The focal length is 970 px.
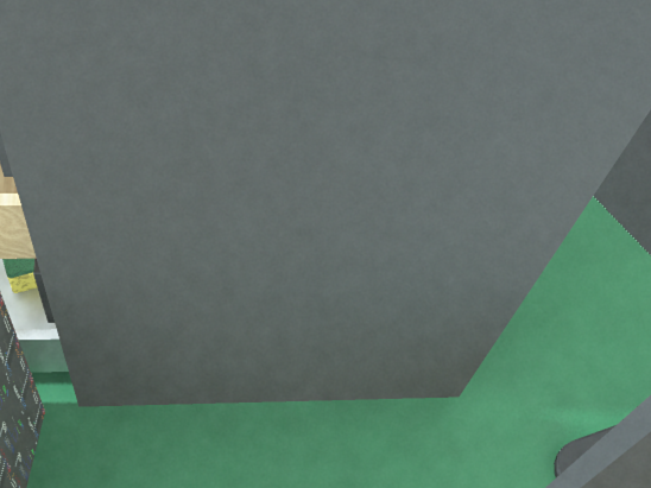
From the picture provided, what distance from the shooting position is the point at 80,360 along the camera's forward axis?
67.8 cm

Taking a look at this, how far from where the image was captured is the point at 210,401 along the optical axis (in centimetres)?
76.8

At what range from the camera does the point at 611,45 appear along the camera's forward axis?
0.423 metres

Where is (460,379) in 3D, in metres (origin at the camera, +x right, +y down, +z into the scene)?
(0.105, 0.106, 0.764)

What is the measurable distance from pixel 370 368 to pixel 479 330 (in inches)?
3.70

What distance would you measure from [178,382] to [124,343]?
0.083 m

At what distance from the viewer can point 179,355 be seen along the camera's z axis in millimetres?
683

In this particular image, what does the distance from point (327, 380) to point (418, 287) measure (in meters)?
0.160

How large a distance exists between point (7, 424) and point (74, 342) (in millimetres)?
68

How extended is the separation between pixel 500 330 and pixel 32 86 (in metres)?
0.389

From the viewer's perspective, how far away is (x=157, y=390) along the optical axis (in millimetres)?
737

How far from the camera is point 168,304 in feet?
2.006

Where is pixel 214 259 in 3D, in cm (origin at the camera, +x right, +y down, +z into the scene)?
(-6.5, 0.9, 56.4)

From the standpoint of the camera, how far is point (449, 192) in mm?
520

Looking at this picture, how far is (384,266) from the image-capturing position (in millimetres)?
588

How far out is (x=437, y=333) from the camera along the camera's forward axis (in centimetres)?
68.2

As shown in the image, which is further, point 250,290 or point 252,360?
point 252,360

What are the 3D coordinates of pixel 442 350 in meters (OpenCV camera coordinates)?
(0.085, 0.078, 0.711)

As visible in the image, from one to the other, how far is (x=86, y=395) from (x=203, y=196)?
29.7 cm
